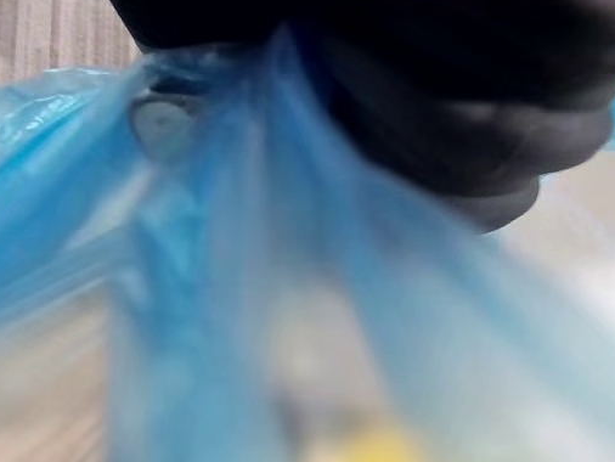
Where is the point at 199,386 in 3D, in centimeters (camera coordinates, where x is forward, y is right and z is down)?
(13.1, -3.6, 5.3)

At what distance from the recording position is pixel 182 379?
0.130m

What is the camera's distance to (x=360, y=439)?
0.135 m

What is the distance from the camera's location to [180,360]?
0.130 m

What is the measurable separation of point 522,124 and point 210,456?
5.37 inches

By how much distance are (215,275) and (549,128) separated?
0.334 ft

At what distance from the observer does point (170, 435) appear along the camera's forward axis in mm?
126

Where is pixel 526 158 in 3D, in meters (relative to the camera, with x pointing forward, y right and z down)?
(0.070, 0.044, -0.015)

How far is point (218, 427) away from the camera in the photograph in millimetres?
132

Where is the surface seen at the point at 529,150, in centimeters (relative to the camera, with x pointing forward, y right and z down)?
(6.9, 4.4, -1.6)

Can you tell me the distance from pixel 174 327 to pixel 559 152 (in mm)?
123

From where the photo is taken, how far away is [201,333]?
0.426 feet

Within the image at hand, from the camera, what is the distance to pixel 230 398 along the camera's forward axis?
135mm

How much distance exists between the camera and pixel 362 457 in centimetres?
13.1

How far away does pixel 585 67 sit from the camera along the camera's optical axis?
70mm
